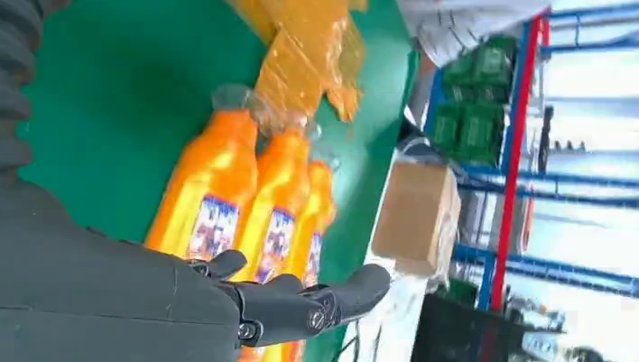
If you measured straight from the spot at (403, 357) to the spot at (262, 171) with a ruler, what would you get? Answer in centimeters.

Around 92.1 cm, point to point.

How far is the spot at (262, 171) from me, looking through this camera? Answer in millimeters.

Around 424 mm.

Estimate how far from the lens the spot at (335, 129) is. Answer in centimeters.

I'd estimate 63.9 cm.

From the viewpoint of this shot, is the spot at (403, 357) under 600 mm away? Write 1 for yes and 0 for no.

0

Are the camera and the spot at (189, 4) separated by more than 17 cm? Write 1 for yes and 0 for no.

1

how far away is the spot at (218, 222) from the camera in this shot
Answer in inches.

13.7 in or so.

